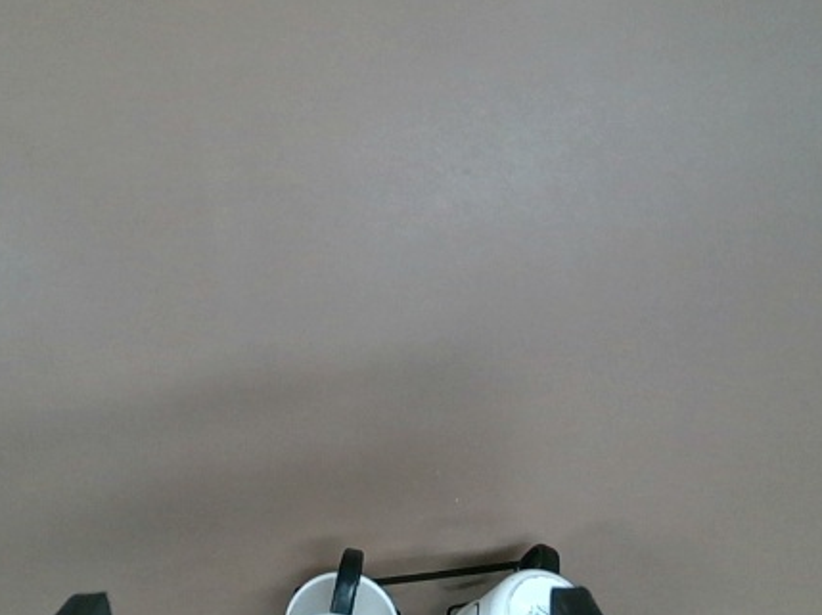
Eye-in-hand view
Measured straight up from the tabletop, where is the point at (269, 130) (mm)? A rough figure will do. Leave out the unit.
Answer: 0
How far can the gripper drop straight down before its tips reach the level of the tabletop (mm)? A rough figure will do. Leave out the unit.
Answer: 482
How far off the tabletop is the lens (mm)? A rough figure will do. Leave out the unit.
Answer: 637
